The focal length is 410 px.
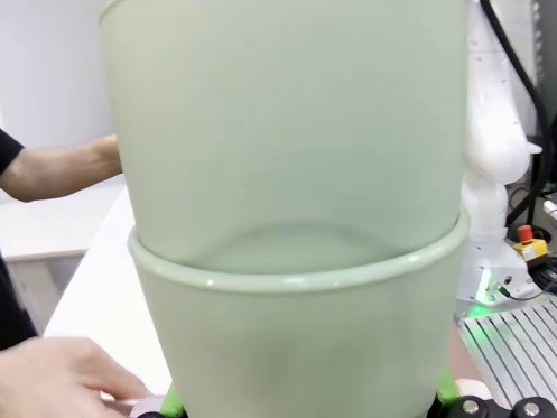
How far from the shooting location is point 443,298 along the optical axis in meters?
0.08

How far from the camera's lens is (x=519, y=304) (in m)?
0.79

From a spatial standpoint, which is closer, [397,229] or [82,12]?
[397,229]

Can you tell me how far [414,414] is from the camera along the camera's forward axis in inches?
3.34

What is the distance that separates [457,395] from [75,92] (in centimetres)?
268.4

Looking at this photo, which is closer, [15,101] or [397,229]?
[397,229]

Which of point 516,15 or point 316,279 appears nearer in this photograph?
point 316,279

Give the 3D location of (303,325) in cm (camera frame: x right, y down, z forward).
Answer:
(0.4, 1.9, 6.6)

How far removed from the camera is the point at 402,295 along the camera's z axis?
0.07 meters

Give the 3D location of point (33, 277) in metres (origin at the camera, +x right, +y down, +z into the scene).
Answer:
(-1.258, 0.334, 1.798)

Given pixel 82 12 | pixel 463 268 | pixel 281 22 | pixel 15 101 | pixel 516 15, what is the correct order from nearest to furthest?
pixel 281 22 → pixel 463 268 → pixel 15 101 → pixel 82 12 → pixel 516 15

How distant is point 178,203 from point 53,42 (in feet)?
8.38

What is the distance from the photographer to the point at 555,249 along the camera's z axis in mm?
1005

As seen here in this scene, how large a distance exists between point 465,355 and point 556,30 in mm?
3633

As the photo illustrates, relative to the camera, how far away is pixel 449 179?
0.07 meters

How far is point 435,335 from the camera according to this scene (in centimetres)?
7.9

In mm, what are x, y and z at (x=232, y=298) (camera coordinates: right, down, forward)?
(-8, 15, 66)

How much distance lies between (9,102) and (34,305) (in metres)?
1.06

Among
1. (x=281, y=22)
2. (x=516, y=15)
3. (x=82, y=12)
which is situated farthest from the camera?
(x=516, y=15)

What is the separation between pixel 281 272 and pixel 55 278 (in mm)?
2144

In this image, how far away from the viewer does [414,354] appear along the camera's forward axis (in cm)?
7.6

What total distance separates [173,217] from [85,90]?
9.175 ft

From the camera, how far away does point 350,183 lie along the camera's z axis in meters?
0.06
